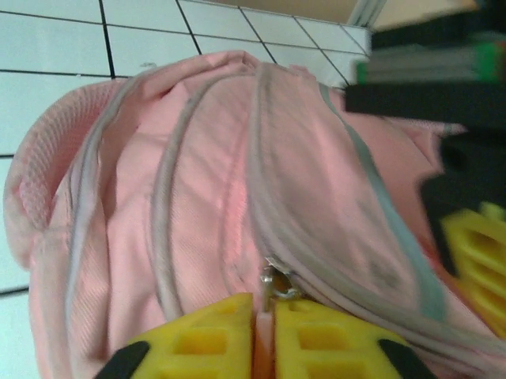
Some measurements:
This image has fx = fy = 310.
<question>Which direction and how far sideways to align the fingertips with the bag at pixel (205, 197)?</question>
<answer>Looks like 21 mm left.</answer>
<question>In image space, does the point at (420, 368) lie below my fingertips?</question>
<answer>Yes.</answer>
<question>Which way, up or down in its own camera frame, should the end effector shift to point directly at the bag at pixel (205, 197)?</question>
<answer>That's a move up.</answer>
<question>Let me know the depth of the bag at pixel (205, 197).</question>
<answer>Its depth is about 127 mm.</answer>
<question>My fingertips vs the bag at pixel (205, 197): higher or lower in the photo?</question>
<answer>In the photo, the fingertips appear lower than the bag at pixel (205, 197).</answer>
